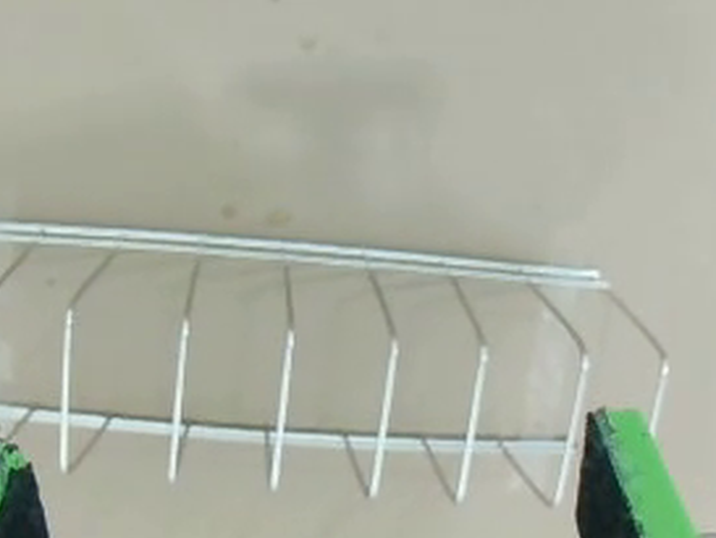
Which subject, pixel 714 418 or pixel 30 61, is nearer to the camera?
pixel 30 61

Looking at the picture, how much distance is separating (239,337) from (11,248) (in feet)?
0.376

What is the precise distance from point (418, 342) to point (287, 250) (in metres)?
0.074

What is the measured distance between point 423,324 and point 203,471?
0.126 metres

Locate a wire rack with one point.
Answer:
(284, 366)

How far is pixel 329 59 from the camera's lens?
416 mm

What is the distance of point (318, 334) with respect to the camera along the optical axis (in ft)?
1.434

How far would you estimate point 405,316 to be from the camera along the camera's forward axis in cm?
43.7

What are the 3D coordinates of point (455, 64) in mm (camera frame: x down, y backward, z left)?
(-91, -418, -44)

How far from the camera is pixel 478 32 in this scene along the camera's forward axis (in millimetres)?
416

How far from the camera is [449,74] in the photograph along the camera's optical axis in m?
0.419

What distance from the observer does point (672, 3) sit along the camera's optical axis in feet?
1.368

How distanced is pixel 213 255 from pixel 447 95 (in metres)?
0.128

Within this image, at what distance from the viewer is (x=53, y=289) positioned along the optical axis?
0.427 metres

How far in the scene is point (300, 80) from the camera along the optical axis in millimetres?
417

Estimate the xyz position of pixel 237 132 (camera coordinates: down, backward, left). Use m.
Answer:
(-0.061, -0.419, 0.054)
